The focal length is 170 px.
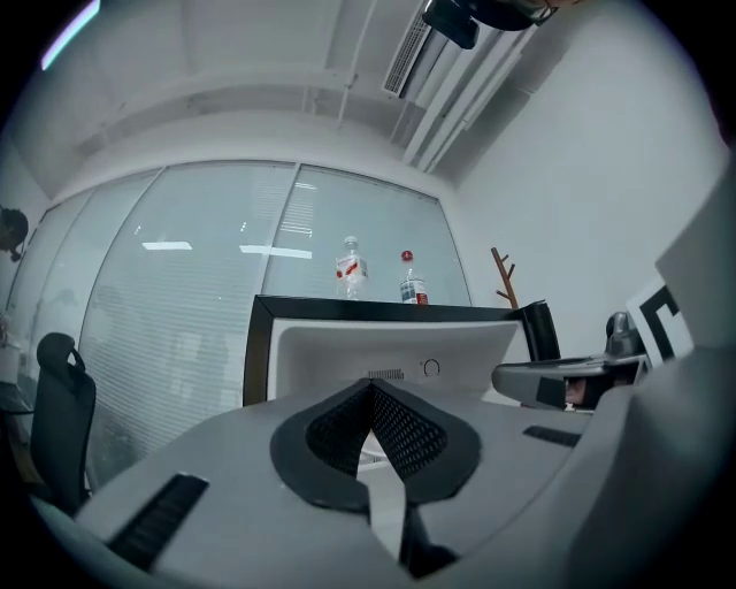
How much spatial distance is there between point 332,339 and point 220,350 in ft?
1.934

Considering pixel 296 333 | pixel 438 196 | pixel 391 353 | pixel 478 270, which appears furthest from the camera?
pixel 438 196

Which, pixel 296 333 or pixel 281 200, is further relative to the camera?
pixel 281 200

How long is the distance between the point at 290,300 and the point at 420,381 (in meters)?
0.348

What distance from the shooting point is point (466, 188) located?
1.287 meters

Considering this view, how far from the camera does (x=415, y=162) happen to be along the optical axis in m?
1.344

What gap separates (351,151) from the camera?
116.1 cm

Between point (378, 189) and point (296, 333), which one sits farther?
point (378, 189)

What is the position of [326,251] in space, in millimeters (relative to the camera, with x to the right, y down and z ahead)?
(-196, -194, 764)

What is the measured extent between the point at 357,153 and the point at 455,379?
158.3 cm

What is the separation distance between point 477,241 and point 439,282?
2.032 ft

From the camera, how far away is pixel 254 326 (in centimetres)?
13.5

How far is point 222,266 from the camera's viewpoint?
0.585m

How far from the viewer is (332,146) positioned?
1120 millimetres

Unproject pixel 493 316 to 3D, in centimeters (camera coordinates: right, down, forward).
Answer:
(19.0, 3.5, 23.0)

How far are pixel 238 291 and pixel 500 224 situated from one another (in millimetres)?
1558

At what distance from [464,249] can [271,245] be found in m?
1.165

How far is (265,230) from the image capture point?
70.5 centimetres

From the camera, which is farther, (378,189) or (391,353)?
(378,189)

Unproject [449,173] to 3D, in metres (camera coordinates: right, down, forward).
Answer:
(0.830, -1.257, 1.495)

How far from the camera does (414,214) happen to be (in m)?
1.087

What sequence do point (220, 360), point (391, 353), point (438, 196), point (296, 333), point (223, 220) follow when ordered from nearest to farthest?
point (296, 333), point (391, 353), point (220, 360), point (223, 220), point (438, 196)

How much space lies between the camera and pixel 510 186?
0.896 meters
